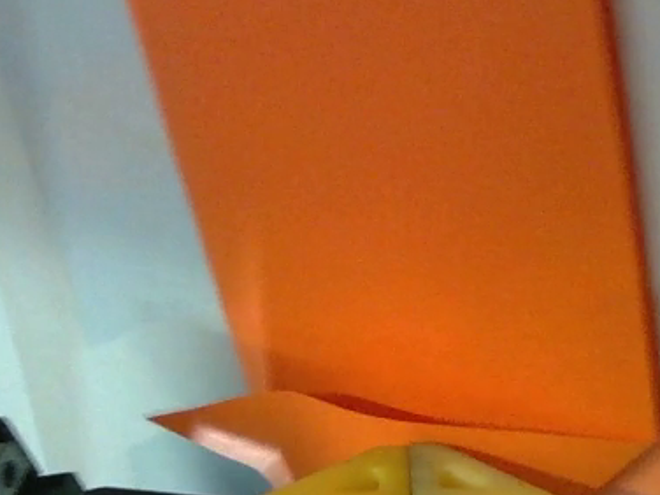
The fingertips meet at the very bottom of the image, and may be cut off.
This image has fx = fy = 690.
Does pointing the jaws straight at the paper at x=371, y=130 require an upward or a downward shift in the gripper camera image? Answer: up
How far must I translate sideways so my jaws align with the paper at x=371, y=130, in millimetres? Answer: 6mm left
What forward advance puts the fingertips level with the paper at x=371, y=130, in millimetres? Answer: 24mm
